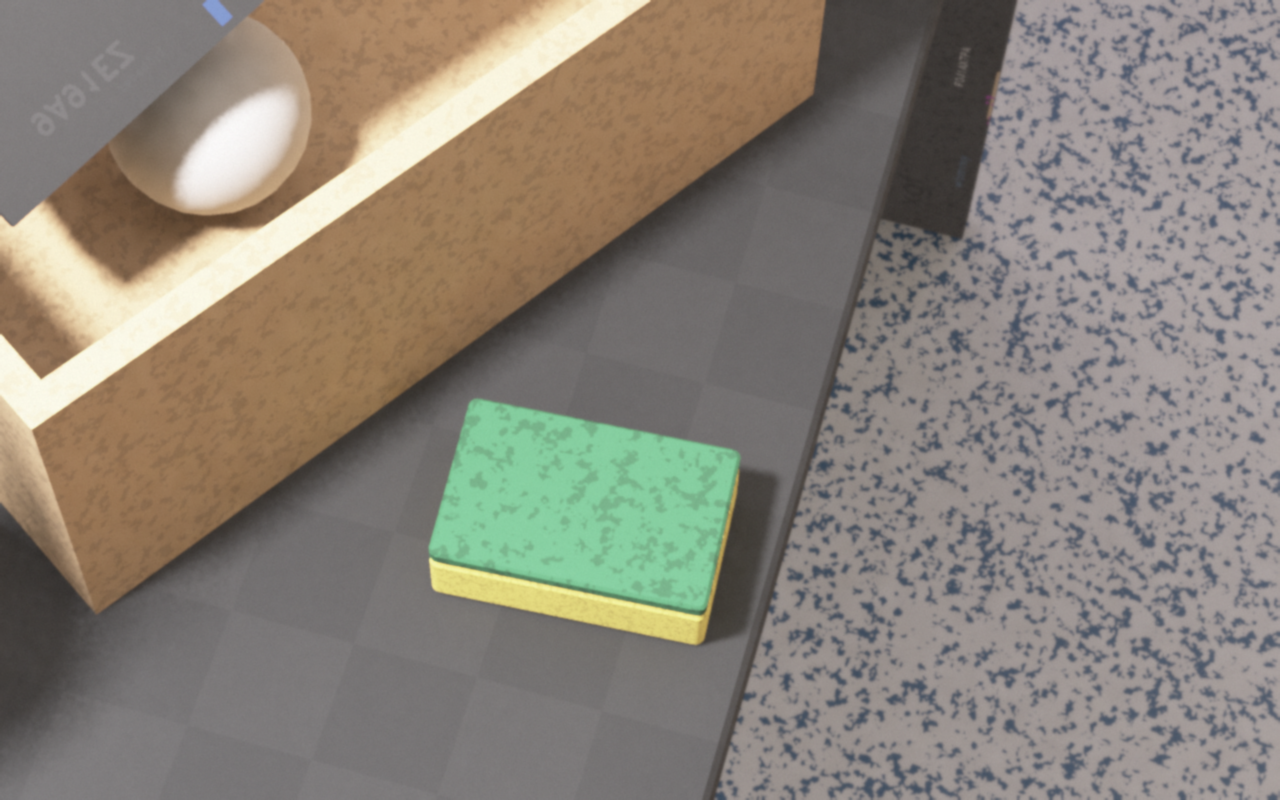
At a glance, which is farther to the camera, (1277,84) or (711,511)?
(1277,84)

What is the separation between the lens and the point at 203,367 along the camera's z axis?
80.8cm

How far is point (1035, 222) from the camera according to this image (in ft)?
6.622

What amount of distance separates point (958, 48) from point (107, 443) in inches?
43.65

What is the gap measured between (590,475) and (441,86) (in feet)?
0.561

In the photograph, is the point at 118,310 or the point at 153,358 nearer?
the point at 153,358

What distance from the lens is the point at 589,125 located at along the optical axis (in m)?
0.870

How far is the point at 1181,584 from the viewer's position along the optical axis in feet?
6.179

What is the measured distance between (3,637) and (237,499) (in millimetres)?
82

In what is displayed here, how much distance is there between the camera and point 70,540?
0.826 m

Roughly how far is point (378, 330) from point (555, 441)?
0.064 meters

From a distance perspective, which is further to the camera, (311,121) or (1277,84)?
(1277,84)

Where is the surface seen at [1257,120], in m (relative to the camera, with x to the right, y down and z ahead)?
(0.449, -0.203, 2.065)

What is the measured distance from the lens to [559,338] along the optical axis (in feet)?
3.024

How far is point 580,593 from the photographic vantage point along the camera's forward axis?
85.5 centimetres

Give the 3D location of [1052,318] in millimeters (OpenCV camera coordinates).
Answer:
(288, -57, 1980)

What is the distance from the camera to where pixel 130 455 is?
0.815 meters
